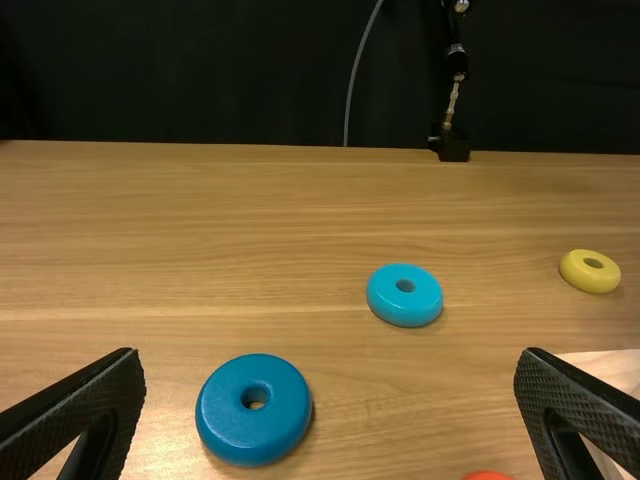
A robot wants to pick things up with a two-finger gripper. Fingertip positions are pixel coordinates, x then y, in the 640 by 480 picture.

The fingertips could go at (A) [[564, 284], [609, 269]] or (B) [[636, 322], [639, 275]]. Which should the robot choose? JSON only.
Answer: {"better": "A", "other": "misses"}

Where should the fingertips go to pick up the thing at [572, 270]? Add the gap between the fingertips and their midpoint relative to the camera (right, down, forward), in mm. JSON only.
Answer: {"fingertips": [[547, 259], [628, 295]], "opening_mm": 70, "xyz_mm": [248, 36, 365]}

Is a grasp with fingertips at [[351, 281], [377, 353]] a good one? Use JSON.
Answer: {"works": false, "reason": "slips"}

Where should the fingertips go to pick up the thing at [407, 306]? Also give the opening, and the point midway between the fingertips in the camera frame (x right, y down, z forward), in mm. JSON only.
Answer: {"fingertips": [[354, 287], [453, 313]], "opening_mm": 82, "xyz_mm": [66, 51, 324]}

